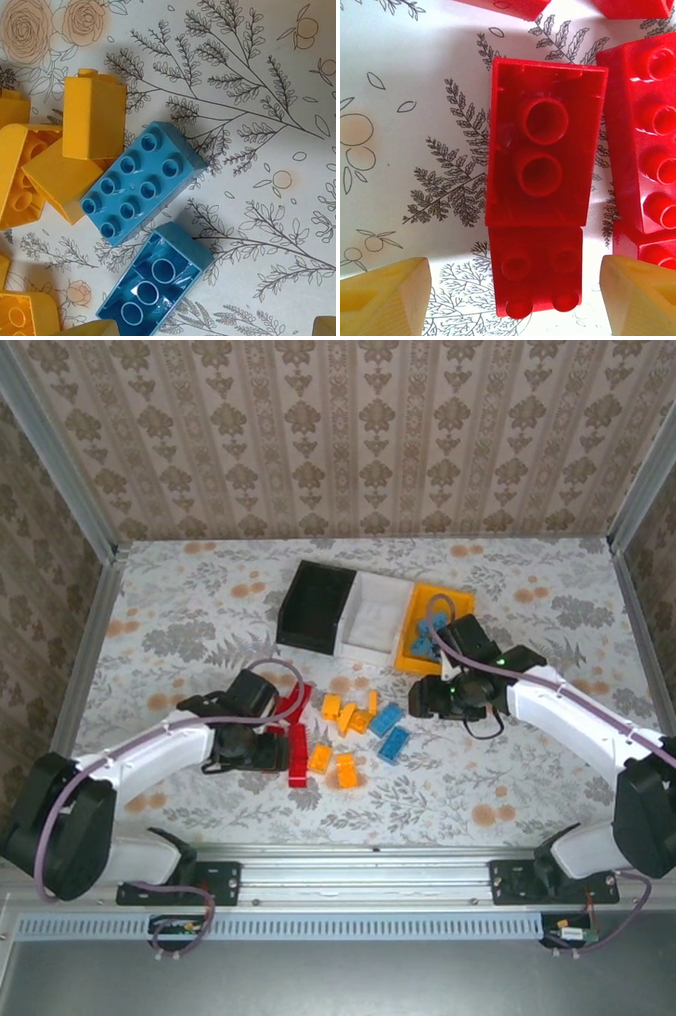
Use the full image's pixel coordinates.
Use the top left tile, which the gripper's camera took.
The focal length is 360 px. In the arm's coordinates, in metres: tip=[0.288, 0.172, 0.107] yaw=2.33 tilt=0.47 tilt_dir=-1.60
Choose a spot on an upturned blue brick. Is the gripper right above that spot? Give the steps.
Upturned blue brick: at (155, 285)
Where the gripper would land: (277, 246)
Error right in the image ≈ -0.058 m
Error up in the image ≈ -0.018 m
Image right, in the arm's axes = (cos(yaw), sin(yaw)) = (cos(2.33), sin(2.33)) = (-0.688, 0.725)
Image up, in the arm's axes = (-sin(yaw), cos(yaw)) = (-0.725, -0.688)
Move = error right · image right + error up · image up = -0.058 · (-0.688, 0.725) + (-0.018) · (-0.725, -0.688) = (0.053, -0.030) m
Goal = tip + move = (0.288, 0.172) + (0.053, -0.030) = (0.341, 0.142) m
Distance to move = √(0.053² + (-0.030)²) = 0.061 m
Lined up (within 0.02 m)? 0.061 ≥ 0.02, so no
